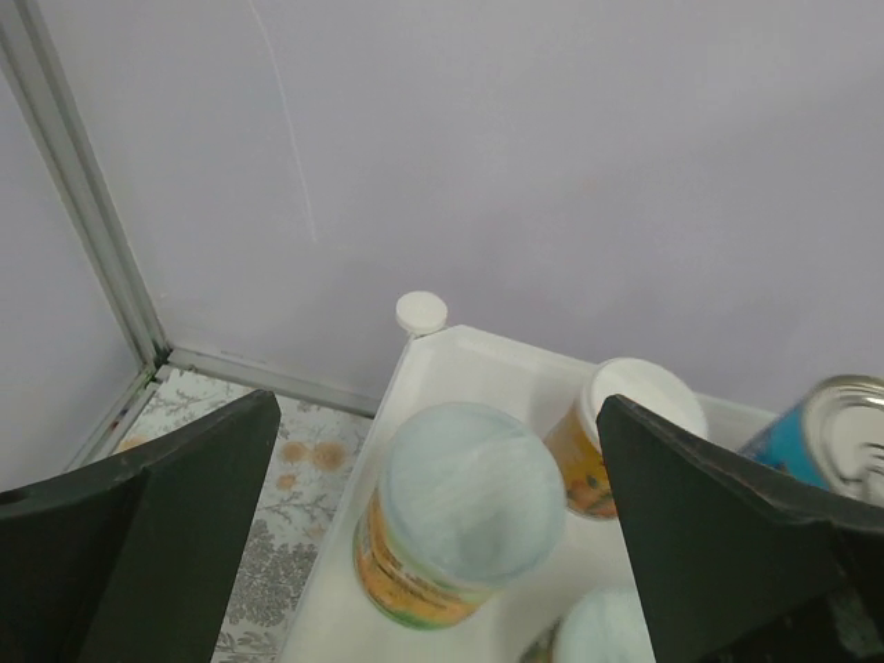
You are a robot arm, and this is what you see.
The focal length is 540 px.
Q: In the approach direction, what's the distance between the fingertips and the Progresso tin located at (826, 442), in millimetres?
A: 31 mm.
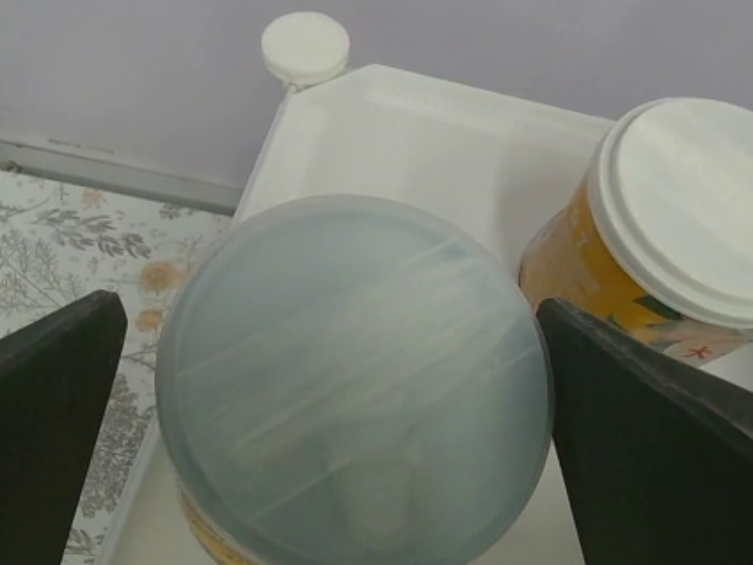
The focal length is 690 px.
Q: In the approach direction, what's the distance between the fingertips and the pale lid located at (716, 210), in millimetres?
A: 31 mm.
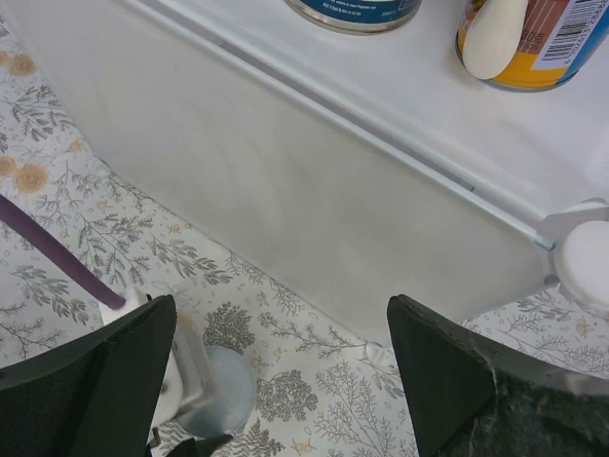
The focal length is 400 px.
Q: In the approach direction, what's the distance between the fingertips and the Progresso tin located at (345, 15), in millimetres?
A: 136 mm.
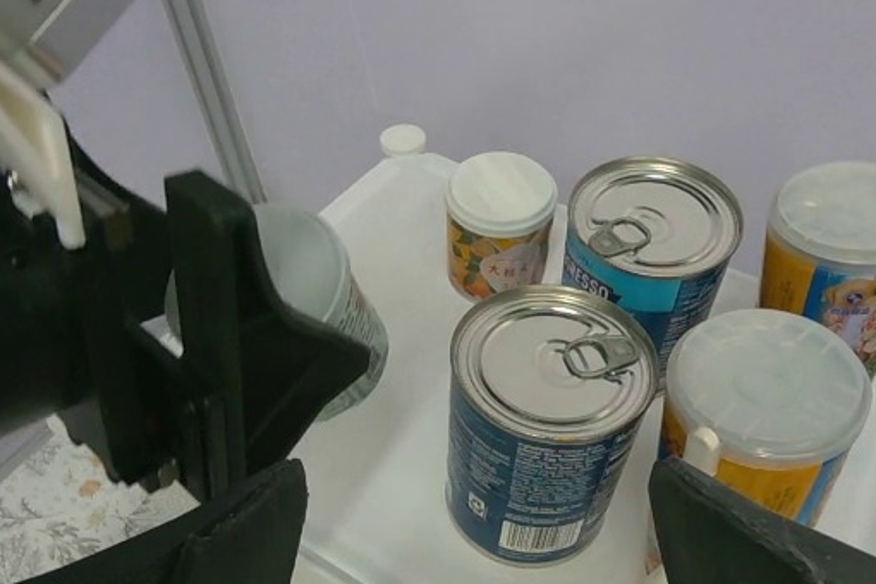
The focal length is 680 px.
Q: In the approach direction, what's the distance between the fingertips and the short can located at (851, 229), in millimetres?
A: 144 mm.
